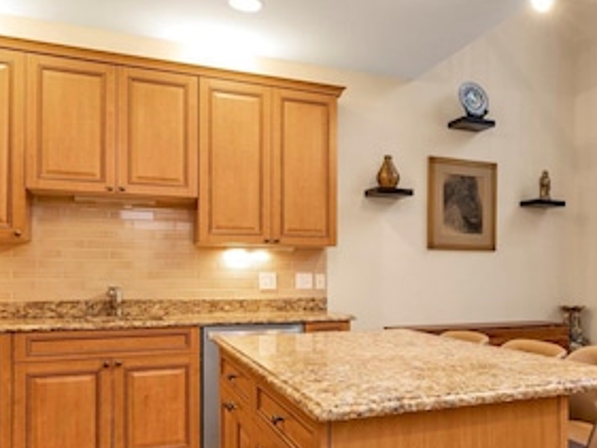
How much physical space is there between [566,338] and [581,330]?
0.40m

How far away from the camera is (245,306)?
15.0 ft

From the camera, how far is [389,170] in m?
4.82

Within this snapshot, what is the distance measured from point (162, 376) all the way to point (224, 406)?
51.9 inches

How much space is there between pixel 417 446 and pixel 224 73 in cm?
335

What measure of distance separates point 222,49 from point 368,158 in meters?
1.28

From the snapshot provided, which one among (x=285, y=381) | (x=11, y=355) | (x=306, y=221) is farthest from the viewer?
(x=306, y=221)

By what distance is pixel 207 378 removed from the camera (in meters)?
3.89

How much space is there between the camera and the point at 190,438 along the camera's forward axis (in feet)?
12.7

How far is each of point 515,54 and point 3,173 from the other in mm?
3980

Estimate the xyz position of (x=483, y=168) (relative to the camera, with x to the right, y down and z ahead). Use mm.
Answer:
(1584, -473, 5268)

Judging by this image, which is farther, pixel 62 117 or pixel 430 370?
pixel 62 117

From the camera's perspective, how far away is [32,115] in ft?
13.3

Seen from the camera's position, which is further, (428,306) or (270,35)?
(428,306)

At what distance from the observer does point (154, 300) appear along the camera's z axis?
14.5ft

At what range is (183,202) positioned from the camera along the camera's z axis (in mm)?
4411

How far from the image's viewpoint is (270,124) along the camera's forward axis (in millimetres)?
4373

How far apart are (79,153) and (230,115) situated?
898mm

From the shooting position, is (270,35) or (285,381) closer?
(285,381)

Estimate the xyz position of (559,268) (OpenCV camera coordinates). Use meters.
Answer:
(2.38, 0.40, 5.44)

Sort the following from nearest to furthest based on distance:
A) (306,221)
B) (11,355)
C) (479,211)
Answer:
(11,355), (306,221), (479,211)

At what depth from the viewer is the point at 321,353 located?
2.08 metres

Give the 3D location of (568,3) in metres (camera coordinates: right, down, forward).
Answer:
(2.49, -2.04, 5.63)
